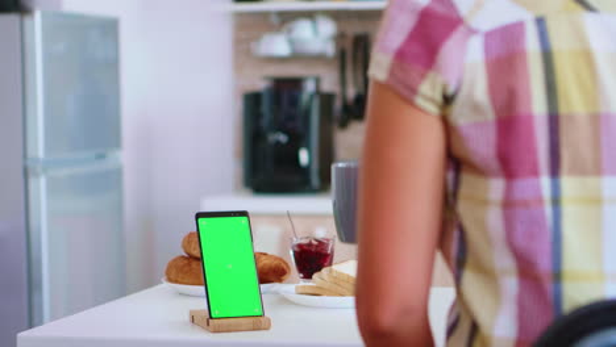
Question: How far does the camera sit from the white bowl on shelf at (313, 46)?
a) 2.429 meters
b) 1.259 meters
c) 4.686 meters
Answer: c)

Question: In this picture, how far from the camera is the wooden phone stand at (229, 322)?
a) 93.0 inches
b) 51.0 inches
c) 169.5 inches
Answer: a)

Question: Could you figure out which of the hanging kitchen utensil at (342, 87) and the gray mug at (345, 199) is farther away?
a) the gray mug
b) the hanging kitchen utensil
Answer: b)

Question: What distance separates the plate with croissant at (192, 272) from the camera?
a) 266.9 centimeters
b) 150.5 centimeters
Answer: a)

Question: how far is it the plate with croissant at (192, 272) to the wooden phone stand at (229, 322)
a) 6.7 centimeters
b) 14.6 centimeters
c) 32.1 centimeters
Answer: c)

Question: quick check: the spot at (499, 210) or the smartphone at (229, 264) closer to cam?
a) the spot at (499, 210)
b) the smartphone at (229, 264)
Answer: a)

